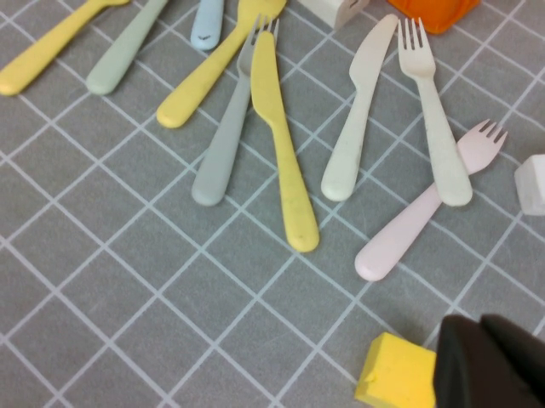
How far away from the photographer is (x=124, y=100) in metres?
0.372

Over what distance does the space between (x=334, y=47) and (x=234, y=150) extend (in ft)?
0.399

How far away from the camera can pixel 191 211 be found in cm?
34.0

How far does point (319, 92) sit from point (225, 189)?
0.107 m

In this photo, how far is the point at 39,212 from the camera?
336 mm

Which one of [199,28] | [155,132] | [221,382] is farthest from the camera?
[199,28]

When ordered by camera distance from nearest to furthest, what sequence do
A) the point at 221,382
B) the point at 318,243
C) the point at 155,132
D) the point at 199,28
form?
the point at 221,382 < the point at 318,243 < the point at 155,132 < the point at 199,28

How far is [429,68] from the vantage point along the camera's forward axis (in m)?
0.386

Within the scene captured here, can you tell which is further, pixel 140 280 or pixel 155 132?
pixel 155 132

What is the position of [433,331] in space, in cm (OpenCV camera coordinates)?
(9.9, 7.1, 31.5)

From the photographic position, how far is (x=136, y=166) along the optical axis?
1.154ft

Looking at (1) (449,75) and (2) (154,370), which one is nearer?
(2) (154,370)

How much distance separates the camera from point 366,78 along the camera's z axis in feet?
1.257

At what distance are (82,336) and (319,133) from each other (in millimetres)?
205

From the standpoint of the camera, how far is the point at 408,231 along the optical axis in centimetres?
33.3

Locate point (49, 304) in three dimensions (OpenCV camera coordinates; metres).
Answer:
(-0.133, 0.054, 0.313)

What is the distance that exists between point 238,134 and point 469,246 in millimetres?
171

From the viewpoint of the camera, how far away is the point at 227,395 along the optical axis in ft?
0.974

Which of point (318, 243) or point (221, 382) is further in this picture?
point (318, 243)

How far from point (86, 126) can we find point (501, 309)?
0.300m

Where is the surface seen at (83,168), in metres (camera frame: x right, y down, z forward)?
(-0.126, -0.032, 0.349)

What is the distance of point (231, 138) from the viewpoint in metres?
0.355

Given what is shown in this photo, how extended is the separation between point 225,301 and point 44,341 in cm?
10.7
